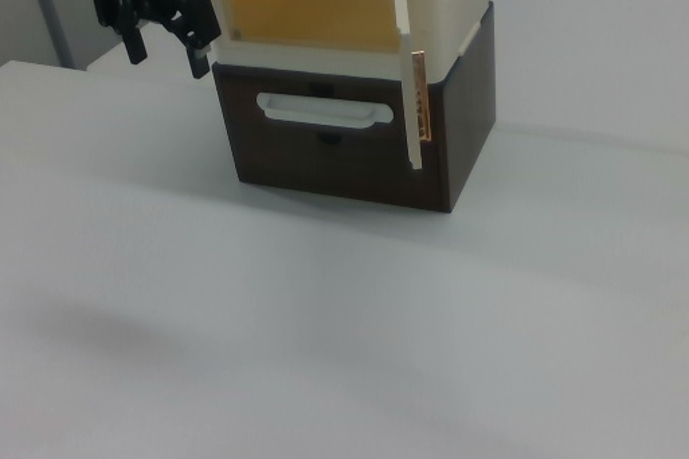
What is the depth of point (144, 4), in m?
0.832
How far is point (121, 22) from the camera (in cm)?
87.2
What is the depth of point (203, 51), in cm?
85.8
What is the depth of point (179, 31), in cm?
83.8
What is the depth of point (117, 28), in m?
0.890
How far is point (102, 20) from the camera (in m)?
0.896
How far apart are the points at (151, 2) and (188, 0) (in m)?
0.049
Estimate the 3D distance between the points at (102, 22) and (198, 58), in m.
0.128
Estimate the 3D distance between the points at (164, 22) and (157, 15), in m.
0.010
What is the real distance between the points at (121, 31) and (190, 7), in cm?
12.0
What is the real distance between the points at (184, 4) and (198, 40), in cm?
4.0
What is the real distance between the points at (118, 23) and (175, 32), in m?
0.083
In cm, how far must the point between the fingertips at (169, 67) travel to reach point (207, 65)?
5.7
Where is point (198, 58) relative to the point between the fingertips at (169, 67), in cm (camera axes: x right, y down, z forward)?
3.9, -0.5, -4.5
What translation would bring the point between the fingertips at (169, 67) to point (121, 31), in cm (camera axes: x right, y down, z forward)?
-5.1, -3.8, -1.1
